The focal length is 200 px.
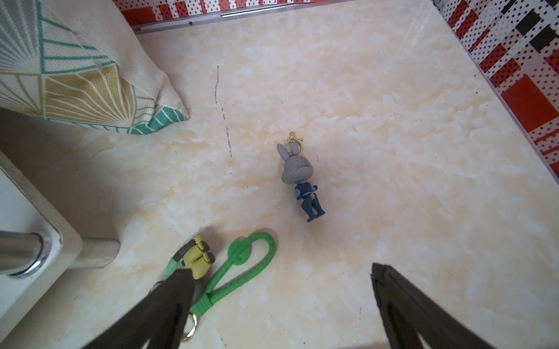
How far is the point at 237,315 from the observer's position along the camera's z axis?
18.0 cm

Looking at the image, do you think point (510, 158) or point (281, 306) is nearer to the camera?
point (281, 306)

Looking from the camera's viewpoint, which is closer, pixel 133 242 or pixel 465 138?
pixel 133 242

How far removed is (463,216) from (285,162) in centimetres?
19.2

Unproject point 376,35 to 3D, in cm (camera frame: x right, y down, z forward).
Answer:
(15.0, -20.2, 31.0)

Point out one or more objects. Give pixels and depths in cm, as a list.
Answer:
- grey rabbit charm (297, 175): 20.1 cm
- green keychain (251, 256): 19.8 cm

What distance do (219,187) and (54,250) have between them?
0.435ft

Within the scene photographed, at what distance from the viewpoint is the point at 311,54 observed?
0.987 feet

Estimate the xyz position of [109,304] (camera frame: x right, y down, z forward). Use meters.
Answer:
(-0.165, 0.120, 0.188)

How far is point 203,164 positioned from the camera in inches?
9.43

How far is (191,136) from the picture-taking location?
0.255 m

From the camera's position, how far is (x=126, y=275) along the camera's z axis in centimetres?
19.7

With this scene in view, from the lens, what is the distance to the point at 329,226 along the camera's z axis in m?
0.205

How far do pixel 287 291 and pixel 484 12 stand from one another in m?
0.503

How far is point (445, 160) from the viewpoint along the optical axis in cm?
22.6

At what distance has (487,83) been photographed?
26.5 cm

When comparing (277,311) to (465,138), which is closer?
(277,311)
